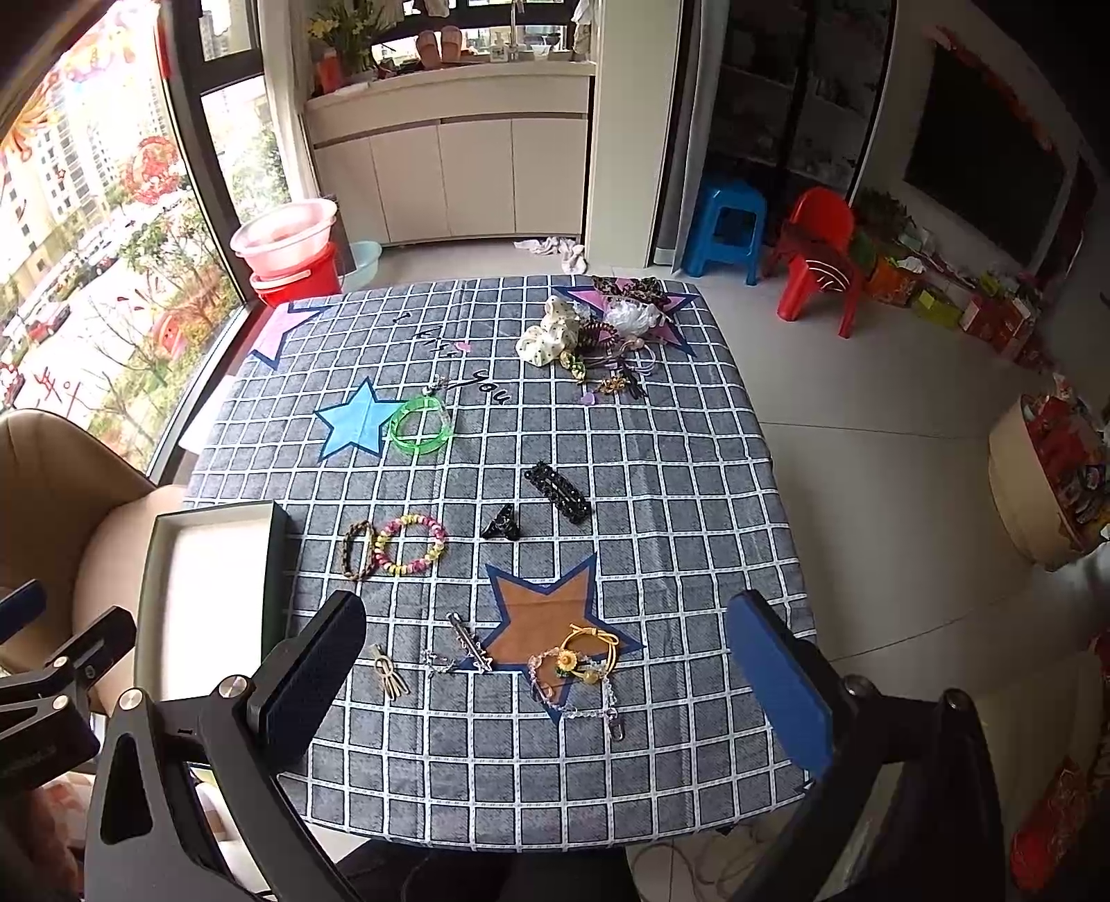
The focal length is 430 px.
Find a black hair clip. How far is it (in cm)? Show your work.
Position in the image: (545, 477)
Edges: (533, 466), (587, 517)
Size in pixels = √((587 - 533)² + (517 - 466)²) = 74 px
Physical size ≈ 8.1 cm
Depth = focal length × physical size / size in pixels = 430 × 8.1 / 74 = 47.1 cm
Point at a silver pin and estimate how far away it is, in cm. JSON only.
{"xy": [483, 662], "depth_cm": 35.3}
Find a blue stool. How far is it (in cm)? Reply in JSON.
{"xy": [722, 196], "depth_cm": 133.6}
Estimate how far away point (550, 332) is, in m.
0.521
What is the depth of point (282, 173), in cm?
123.8
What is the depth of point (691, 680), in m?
0.344
